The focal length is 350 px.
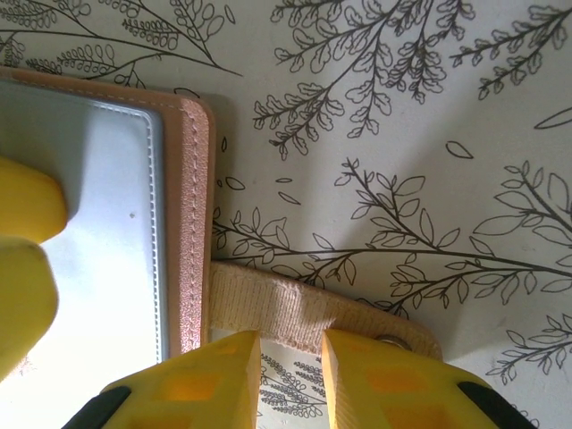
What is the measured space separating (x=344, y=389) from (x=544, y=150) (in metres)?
0.059

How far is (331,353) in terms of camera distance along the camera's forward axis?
81 millimetres

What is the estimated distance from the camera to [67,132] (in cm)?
8.3

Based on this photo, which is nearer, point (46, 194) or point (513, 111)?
point (513, 111)

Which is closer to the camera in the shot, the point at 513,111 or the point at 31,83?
the point at 513,111

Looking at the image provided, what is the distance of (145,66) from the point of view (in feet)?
0.271

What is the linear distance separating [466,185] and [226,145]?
0.054 meters

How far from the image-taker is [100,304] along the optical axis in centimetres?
10.1

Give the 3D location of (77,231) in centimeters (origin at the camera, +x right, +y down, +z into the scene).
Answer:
(-5.7, 0.5, 9.4)

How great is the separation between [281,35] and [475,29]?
3.6 centimetres

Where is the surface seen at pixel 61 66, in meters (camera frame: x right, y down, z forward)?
(-0.059, -0.038, 0.089)

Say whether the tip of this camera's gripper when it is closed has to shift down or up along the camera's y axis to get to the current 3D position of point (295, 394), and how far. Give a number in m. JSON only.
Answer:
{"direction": "down", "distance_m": 0.019}

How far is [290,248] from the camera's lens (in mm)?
88

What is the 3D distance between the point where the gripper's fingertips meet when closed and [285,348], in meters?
0.006

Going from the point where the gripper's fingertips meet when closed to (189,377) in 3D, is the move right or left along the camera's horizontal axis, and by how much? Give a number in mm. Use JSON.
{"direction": "left", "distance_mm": 21}

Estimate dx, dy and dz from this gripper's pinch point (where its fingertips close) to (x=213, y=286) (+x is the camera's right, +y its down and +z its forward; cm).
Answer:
(-2.1, -1.6, 0.0)

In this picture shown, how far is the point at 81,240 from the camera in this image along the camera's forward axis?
94mm

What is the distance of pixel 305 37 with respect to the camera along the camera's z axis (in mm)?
70

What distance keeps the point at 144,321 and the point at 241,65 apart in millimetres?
72

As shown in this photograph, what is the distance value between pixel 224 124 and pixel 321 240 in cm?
3.6

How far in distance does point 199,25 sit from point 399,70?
44 millimetres

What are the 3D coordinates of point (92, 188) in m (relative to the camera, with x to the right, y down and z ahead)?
(-0.049, -0.007, 0.086)

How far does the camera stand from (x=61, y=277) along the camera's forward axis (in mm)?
104

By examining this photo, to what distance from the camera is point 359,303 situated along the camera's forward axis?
8.6 centimetres
